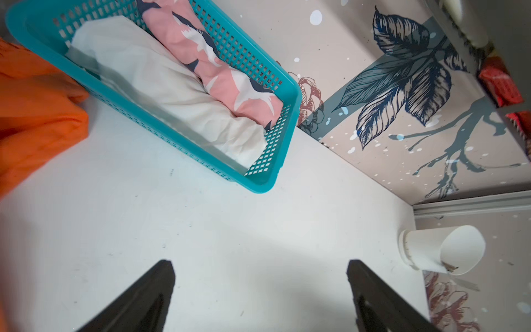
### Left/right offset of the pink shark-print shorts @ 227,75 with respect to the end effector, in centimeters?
Left: 6.6 centimeters

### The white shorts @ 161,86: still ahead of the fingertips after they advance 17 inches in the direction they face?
Nope

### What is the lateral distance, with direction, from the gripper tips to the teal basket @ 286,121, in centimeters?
Right: 4.7 centimeters

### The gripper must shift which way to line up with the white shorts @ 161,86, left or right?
Left

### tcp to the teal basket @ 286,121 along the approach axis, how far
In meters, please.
0.300 meters

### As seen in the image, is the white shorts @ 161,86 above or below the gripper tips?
Above

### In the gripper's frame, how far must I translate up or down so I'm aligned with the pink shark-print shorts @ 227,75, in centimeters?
Up: 6.8 centimeters

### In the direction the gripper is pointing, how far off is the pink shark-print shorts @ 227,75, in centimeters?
31.6 centimeters

